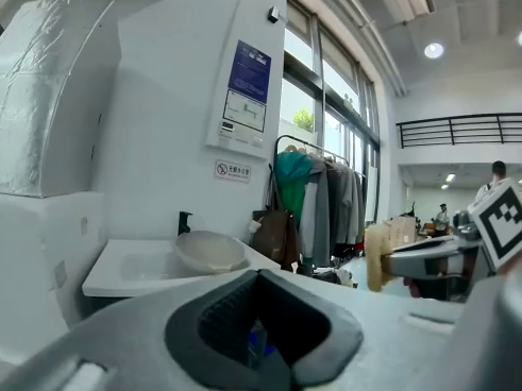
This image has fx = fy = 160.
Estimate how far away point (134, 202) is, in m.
0.682
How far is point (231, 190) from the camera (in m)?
0.995
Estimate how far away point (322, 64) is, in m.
1.920
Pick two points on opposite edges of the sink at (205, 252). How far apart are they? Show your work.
Real span ≈ 29.9 cm
Edges: (174, 252), (245, 252)
Apparent span = 245 − 174 = 71 px
